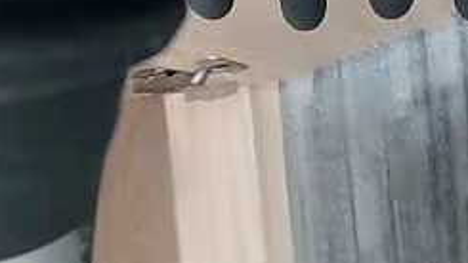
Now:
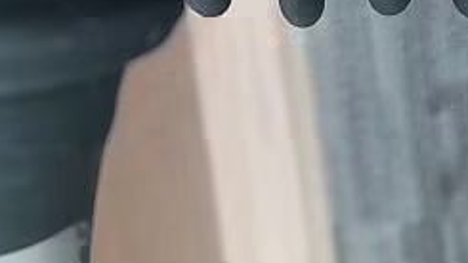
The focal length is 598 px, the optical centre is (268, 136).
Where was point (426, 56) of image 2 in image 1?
[407, 215]
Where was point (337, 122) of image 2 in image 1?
out of view
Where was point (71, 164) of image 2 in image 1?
on the gripper
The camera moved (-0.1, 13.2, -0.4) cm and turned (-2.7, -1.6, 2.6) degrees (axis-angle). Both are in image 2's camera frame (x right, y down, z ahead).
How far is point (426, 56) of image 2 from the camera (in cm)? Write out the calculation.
In image 1: (407, 215)
Lens distortion: small
Corrected for the turn = (407, 215) rotated by (2.7, 1.6, -2.6) degrees = (427, 180)
Parallax in y = 180 − 56 = 124 px
Pixels from centre = 180 − 136 = 44 px
Depth = (focal length × move down − pixels from centre × move ahead) / parallax = (598 × 13.2 − 44 × (-0.4)) / 124 = (7893.6 − (-17.6)) / 124 = 7911.2 / 124 = 63.8 cm
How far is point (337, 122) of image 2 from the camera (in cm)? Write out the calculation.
In image 1: out of view, so can't triangulate
Depth by eye ≈ 69.0 cm
